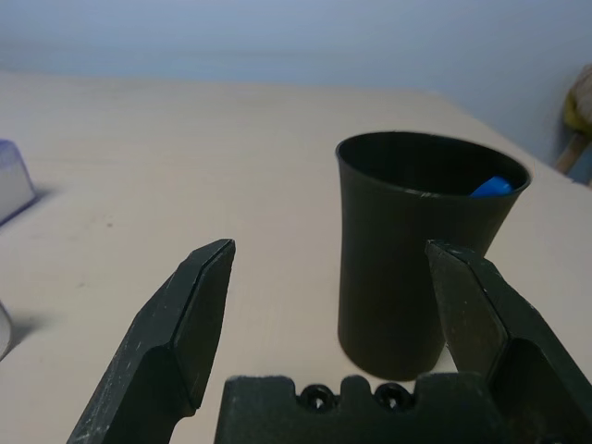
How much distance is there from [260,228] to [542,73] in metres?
1.383

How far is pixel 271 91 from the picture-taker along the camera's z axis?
0.878m

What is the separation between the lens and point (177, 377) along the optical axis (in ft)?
0.263

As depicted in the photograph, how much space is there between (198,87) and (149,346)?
92.1cm

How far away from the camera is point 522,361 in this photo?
0.249 ft

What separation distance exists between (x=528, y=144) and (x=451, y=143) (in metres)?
1.473

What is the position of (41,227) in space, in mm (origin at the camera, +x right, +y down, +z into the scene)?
(-218, 6, 312)

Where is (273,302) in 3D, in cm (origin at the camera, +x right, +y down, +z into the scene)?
(-1.2, 5.5, 24.0)

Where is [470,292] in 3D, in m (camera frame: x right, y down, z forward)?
(0.046, 0.019, 0.094)

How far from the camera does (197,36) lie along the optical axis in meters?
1.115

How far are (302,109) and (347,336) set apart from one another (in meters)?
0.595

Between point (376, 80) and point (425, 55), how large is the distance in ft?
0.576

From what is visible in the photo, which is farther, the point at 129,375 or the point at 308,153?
the point at 308,153

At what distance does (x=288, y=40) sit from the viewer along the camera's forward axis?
112.0 cm

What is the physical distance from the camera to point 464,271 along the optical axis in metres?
0.097

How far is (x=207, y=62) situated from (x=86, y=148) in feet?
2.537

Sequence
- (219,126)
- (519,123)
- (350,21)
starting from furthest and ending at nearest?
1. (519,123)
2. (350,21)
3. (219,126)

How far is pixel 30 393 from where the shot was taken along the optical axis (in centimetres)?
17.7

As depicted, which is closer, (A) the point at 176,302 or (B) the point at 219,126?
(A) the point at 176,302

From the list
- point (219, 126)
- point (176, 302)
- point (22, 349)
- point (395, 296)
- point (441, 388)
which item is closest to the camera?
point (441, 388)

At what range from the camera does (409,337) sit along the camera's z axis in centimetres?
17.2

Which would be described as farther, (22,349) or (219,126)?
(219,126)

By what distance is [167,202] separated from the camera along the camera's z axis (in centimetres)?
36.0
